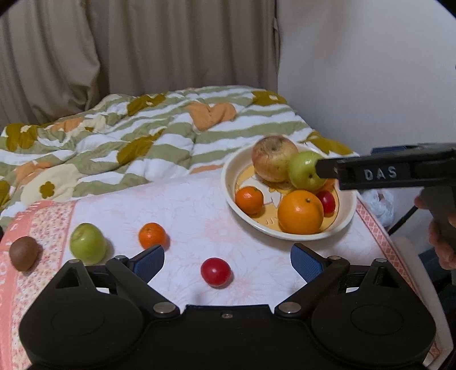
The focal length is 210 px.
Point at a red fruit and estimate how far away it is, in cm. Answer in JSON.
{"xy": [215, 271], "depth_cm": 21.1}
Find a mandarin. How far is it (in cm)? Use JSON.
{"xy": [249, 199], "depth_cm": 26.1}
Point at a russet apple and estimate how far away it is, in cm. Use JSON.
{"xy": [272, 162], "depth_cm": 28.3}
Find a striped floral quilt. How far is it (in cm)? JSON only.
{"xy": [160, 137], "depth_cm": 69.4}
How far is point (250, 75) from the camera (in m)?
1.293
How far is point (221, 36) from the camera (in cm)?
103.3
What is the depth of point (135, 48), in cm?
96.2
